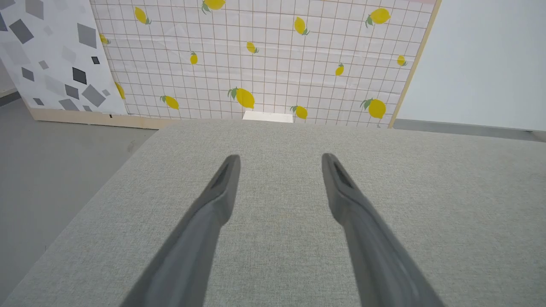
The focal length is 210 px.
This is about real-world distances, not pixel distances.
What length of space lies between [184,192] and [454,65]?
3.887ft

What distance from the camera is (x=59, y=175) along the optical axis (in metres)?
0.718

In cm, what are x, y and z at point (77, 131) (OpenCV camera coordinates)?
(-88.7, -6.6, 92.7)

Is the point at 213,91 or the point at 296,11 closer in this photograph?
the point at 296,11

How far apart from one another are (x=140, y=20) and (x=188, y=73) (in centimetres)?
22.7

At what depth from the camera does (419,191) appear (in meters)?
0.265

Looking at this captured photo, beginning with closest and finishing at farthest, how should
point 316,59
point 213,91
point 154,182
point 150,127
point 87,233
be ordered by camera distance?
1. point 87,233
2. point 154,182
3. point 316,59
4. point 213,91
5. point 150,127

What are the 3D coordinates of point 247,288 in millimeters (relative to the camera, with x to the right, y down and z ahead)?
(-21, 119, 172)

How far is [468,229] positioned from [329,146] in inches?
7.81

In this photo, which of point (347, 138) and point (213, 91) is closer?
point (347, 138)

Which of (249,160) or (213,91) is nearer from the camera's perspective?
(249,160)

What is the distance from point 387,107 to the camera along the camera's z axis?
33.42 inches

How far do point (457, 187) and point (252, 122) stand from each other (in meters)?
0.337

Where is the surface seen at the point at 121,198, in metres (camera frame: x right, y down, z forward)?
(-0.184, 0.064, 0.252)

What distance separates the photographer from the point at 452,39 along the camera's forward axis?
2.746ft

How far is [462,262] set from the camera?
0.618 feet

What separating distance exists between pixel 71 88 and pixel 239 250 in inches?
44.10

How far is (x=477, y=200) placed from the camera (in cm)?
25.6

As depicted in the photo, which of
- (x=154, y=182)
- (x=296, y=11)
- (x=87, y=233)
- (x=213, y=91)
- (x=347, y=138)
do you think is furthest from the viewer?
(x=213, y=91)

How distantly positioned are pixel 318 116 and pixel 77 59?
3.248 feet

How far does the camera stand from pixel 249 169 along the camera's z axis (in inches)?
11.44

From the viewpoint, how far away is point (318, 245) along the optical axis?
0.202 m

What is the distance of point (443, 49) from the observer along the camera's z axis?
861 millimetres
